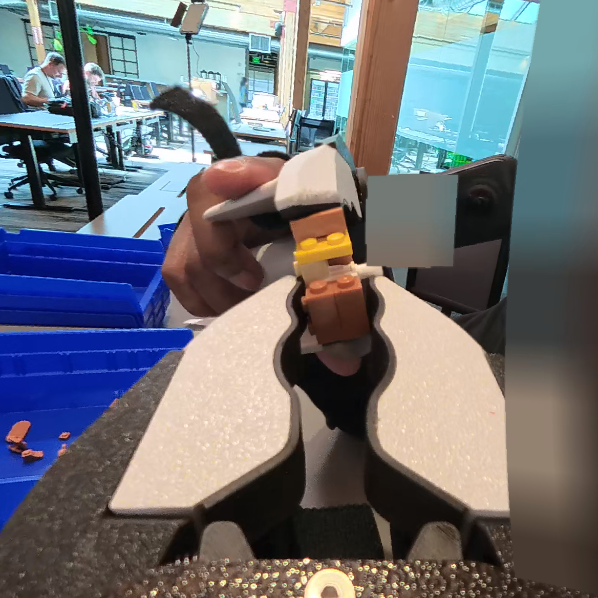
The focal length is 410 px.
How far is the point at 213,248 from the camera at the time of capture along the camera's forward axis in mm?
208

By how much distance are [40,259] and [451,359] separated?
0.91 meters

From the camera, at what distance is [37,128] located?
364.1 centimetres

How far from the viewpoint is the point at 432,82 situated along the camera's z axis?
176.23 inches

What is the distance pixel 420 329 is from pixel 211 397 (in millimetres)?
51

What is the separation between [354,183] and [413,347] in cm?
11.8

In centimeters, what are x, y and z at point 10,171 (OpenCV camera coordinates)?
(-315.5, -140.0, 499.3)

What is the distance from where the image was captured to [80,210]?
13.279ft

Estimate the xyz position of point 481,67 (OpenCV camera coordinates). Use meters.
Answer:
(1.766, -2.204, 3.876)

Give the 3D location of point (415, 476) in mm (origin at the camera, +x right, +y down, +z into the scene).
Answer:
(19, 29, 64)

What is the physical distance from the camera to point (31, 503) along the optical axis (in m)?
0.07

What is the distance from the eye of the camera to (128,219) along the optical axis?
144.2 centimetres

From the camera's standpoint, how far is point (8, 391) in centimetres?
49.9

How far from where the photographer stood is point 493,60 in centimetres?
375.3

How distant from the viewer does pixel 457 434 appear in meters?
0.07
